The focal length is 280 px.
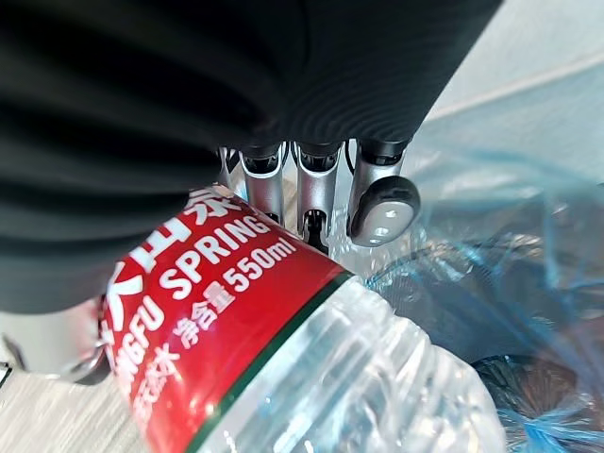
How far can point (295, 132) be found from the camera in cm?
6.5

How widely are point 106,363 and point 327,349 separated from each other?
66 millimetres

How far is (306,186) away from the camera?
123 mm

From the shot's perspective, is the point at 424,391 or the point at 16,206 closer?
the point at 16,206

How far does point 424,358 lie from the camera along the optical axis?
7.0 cm

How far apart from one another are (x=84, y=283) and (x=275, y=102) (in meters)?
0.057

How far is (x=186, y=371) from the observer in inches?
2.67

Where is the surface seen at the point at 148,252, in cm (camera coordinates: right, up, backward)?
(-4.1, -0.4, -8.0)

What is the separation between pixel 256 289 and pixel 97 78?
5.4cm

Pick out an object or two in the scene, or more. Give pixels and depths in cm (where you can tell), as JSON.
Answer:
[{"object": "red label", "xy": [216, 293], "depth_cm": 7.5}, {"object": "blue bag", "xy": [509, 301]}]

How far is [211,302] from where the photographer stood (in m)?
0.074

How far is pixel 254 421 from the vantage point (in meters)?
0.063

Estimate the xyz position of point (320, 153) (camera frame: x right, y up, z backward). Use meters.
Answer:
(0.009, 0.029, -0.097)

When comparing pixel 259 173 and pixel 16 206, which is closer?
pixel 16 206

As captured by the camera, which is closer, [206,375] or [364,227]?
[206,375]

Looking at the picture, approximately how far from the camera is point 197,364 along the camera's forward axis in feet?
0.222

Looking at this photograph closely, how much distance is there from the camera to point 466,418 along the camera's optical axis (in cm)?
6.6

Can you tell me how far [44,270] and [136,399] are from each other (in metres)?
0.039
